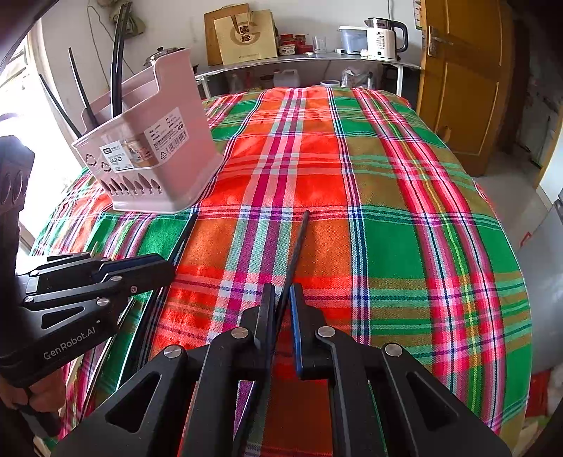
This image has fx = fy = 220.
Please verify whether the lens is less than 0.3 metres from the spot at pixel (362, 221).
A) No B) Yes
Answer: B
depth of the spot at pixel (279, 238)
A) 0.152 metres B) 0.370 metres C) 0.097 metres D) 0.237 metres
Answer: A
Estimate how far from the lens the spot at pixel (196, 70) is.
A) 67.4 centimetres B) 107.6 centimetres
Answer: B
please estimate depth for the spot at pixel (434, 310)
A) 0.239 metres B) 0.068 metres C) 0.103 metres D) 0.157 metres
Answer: C
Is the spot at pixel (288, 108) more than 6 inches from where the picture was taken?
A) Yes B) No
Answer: A
